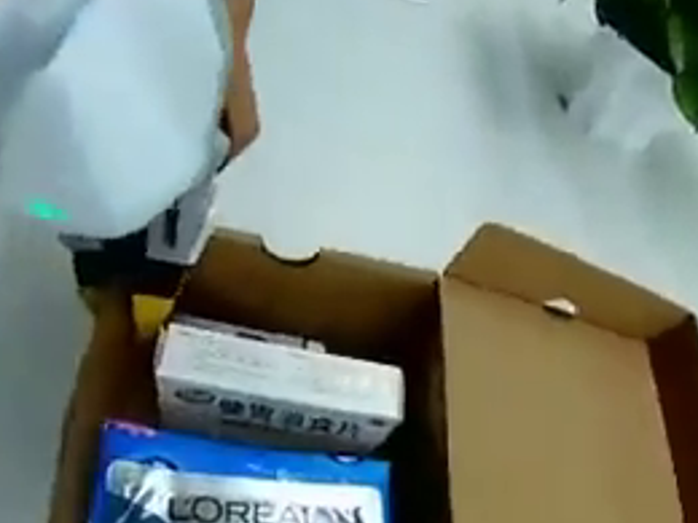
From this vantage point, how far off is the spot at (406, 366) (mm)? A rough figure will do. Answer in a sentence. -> The range from the camera to the spot at (406, 366) is 283 mm.
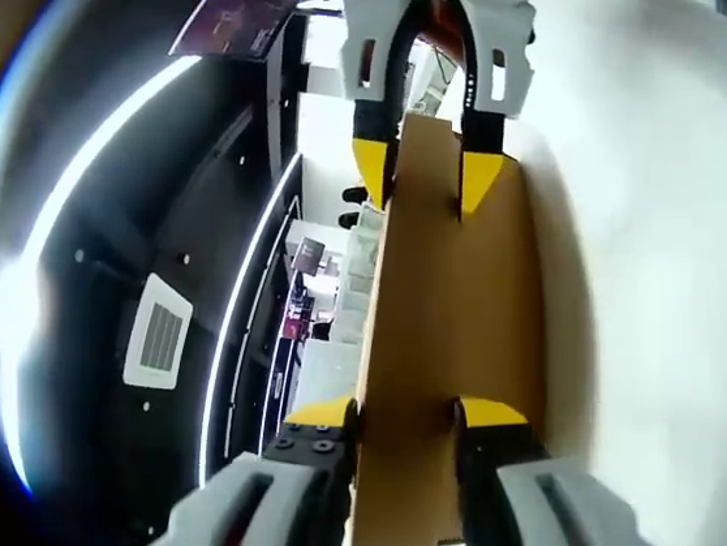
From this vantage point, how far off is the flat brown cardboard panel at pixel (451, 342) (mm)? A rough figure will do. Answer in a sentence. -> The range from the camera to the flat brown cardboard panel at pixel (451, 342) is 129 mm.
